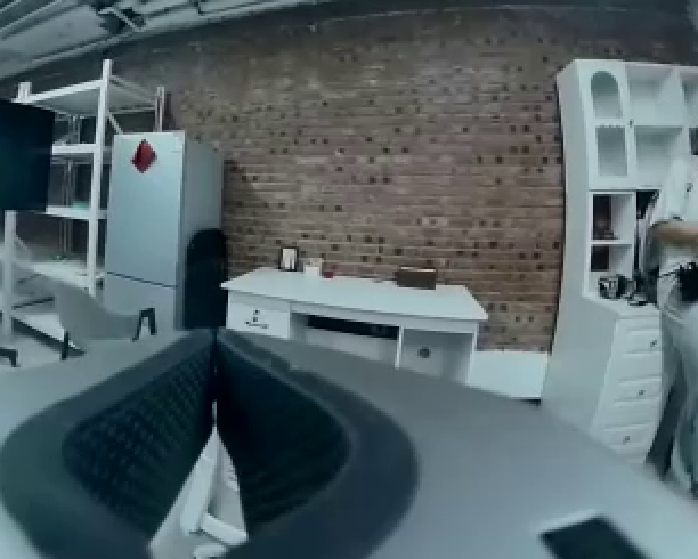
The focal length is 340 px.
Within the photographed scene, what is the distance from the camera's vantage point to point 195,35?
1887mm

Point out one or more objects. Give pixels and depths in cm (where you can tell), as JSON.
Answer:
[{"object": "white desk", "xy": [359, 302], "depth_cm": 165.2}, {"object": "brick wall", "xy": [402, 156], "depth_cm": 197.6}, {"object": "white shelving", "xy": [607, 238]}, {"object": "person", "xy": [694, 293]}]

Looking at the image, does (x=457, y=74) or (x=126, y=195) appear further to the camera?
(x=457, y=74)

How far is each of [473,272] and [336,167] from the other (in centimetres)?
98.2

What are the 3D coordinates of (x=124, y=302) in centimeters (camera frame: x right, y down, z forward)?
(-120.4, 19.6, 168.1)

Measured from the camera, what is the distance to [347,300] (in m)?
1.661

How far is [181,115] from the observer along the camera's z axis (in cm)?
202.1

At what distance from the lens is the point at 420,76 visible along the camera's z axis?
1.865m

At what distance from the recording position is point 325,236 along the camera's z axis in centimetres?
211.1

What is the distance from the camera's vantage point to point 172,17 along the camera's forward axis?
1.622m

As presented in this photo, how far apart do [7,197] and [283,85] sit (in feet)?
6.200

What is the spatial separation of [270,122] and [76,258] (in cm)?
176.5

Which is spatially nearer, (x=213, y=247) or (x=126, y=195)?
(x=126, y=195)

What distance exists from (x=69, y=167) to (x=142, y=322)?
1.890 m

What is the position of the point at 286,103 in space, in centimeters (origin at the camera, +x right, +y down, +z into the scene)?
(-34.1, -108.3, 195.6)

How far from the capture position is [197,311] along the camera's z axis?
178.0 cm

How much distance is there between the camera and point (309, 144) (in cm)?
200.2
